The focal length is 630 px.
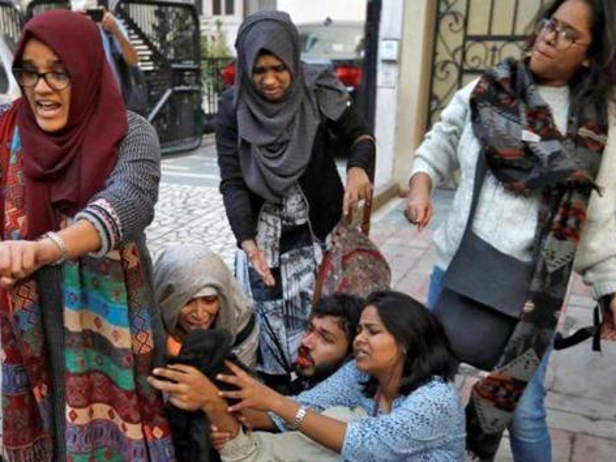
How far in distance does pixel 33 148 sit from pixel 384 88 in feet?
15.2

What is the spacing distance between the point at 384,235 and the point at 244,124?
3016 millimetres

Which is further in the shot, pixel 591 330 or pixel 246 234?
pixel 246 234

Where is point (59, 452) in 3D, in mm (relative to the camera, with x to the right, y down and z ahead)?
(-670, 596, 1670)

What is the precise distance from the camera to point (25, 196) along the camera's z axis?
142 cm

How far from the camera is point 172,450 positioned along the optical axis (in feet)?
5.42

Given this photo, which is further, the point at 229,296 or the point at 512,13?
the point at 512,13

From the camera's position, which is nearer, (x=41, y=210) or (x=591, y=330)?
(x=41, y=210)

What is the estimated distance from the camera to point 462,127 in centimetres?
187

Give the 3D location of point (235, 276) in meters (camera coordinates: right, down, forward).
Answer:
(-0.30, 0.18, 2.57)

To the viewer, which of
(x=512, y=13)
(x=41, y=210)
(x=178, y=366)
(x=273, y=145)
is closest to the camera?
(x=41, y=210)

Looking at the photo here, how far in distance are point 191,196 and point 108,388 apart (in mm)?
4611

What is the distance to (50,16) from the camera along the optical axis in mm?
1368

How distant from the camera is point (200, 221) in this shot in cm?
532

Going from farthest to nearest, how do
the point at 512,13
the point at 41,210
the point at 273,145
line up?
the point at 512,13 > the point at 273,145 > the point at 41,210

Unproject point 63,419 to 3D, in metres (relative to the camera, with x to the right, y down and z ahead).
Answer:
(-0.64, 0.49, 1.63)

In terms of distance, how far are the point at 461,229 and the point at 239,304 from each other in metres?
0.91

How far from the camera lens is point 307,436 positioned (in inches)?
68.9

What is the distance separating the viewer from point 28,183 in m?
1.40

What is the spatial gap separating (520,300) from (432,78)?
4637 millimetres

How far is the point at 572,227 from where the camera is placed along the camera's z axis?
1.62m

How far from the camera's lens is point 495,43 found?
18.6 ft

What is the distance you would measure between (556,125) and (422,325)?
0.63 meters
